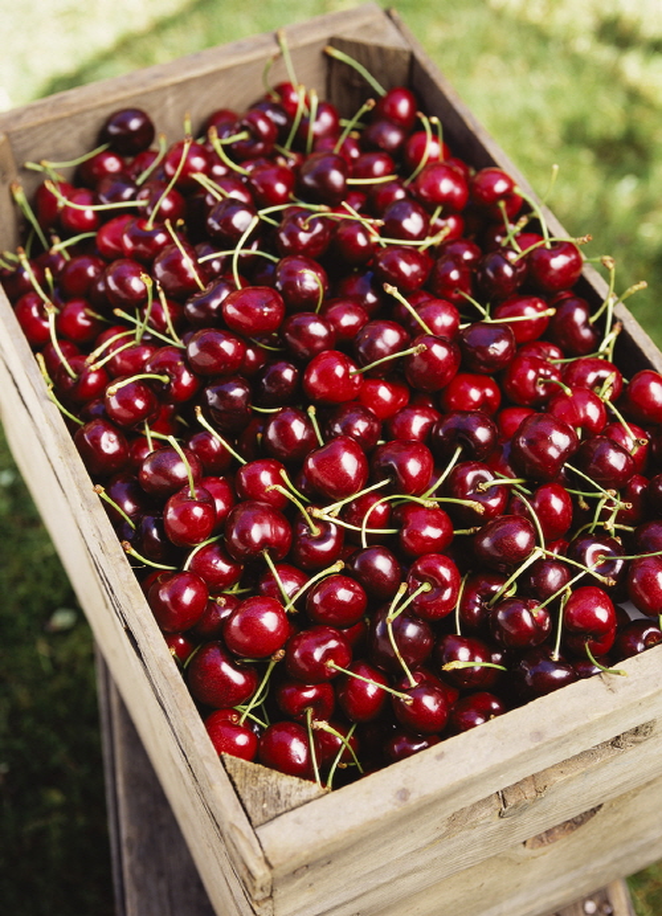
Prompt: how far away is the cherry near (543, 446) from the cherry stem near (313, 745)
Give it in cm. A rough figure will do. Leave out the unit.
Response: 14

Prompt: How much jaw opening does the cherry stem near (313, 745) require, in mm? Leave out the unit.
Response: 2

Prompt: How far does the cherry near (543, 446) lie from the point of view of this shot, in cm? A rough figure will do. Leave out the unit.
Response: 49

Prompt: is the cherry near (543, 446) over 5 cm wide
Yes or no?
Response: No.

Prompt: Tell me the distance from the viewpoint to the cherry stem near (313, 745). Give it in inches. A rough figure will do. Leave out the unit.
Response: 18

